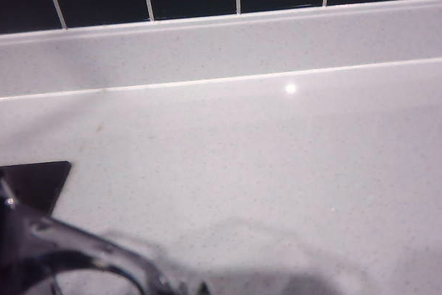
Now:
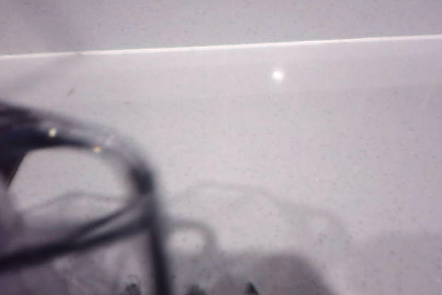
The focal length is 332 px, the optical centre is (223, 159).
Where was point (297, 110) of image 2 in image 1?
[312, 139]
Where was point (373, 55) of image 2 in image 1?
[383, 80]
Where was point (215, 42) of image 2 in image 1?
[231, 74]
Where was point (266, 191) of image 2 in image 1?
[285, 222]
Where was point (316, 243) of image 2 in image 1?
[334, 273]
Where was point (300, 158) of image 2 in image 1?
[316, 189]
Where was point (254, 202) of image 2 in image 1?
[274, 233]
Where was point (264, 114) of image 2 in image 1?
[280, 144]
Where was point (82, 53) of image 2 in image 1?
[108, 89]
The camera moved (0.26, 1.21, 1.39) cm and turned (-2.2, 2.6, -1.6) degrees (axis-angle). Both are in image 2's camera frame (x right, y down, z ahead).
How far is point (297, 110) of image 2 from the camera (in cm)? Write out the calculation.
In image 1: (312, 139)
Lens distortion: small
With the camera's turn undone = (312, 139) rotated by (2.2, -2.6, 1.6) degrees = (297, 129)
Shift in y = 129 - 110 = 19 px
Pixels from centre = 129 - 159 = -30 px
Depth = (focal length * move down - pixels from centre * move ahead) / shift = (332 * 1.21 - (-30) * 1.39) / 19 = (401.72 - (-41.7)) / 19 = 443.42 / 19 = 23.3 cm
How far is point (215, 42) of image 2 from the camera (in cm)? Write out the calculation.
In image 1: (231, 74)
Lens distortion: small
With the camera's turn undone = (231, 74) rotated by (2.2, -2.6, 1.6) degrees = (219, 60)
Shift in y = 60 - 42 = 18 px
Pixels from centre = 60 - 159 = -99 px
Depth = (focal length * move down - pixels from centre * move ahead) / shift = (332 * 1.21 - (-99) * 1.39) / 18 = (401.72 - (-137.61)) / 18 = 539.33 / 18 = 30.0 cm
